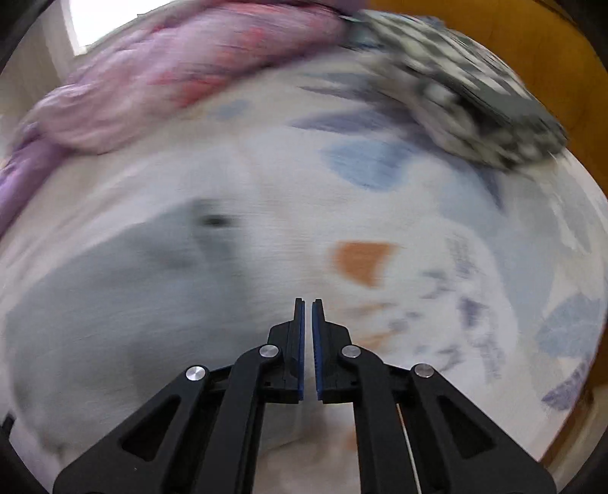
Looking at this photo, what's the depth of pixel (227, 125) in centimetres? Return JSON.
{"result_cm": 28.7}
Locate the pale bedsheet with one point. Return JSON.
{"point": [436, 236]}
